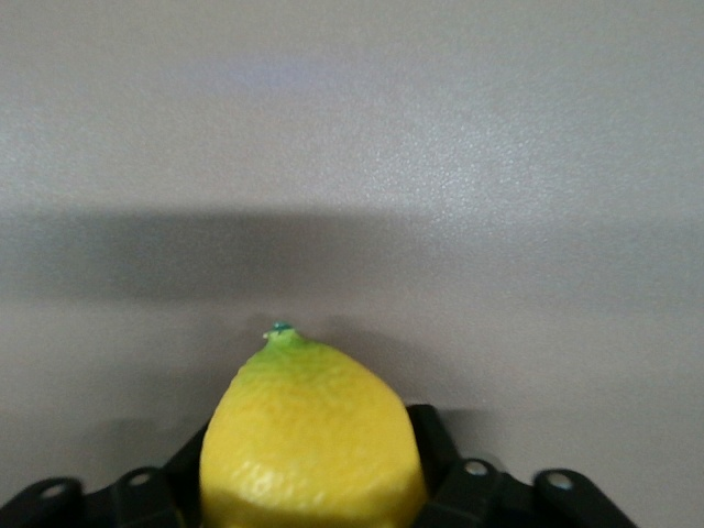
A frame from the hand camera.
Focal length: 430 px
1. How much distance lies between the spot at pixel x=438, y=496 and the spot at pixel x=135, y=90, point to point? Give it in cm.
14
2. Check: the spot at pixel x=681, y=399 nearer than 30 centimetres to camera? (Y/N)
Y.
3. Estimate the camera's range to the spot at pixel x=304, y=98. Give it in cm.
13
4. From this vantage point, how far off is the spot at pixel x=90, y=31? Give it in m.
0.13
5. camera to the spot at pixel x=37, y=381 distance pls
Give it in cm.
14
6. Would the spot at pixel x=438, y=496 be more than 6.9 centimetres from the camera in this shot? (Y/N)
Y.
